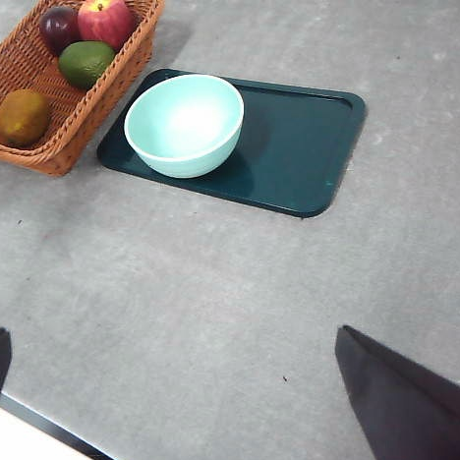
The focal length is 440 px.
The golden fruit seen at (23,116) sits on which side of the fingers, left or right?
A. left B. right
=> A. left
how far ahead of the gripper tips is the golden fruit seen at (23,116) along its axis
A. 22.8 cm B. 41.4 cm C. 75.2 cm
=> B. 41.4 cm
